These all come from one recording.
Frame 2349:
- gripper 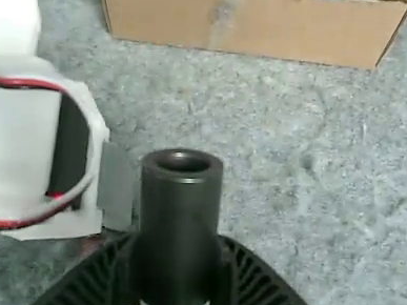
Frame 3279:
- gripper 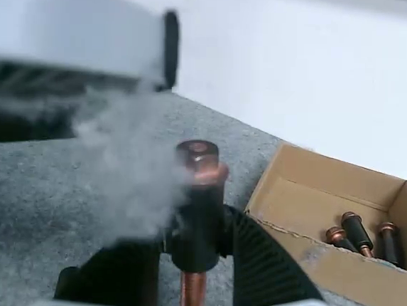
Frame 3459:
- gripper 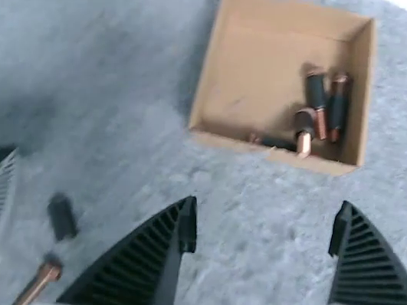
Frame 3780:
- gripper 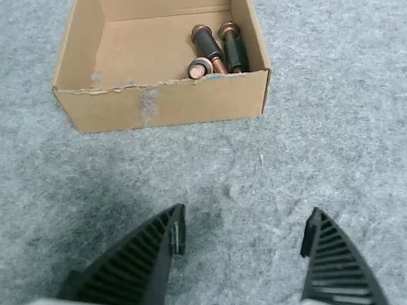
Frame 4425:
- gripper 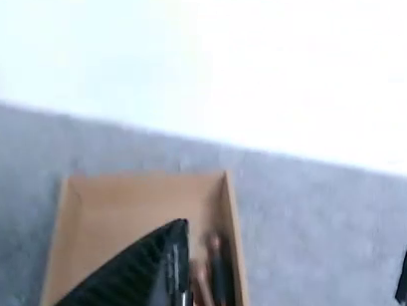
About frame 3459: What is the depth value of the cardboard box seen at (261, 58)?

about 361 mm

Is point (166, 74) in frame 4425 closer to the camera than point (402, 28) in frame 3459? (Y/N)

N

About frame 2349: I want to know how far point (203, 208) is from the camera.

about 97 mm

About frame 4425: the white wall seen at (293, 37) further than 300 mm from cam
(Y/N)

Y

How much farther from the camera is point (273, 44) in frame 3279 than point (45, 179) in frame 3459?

144 mm

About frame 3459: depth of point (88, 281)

about 84 mm

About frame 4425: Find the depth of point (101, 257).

about 408 mm

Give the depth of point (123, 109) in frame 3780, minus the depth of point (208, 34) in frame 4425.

-170 mm

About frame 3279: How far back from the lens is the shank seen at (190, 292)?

about 118 mm

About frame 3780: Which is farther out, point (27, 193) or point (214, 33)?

point (214, 33)

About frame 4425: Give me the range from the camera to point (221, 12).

about 380 mm

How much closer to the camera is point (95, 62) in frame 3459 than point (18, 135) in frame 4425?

134 mm

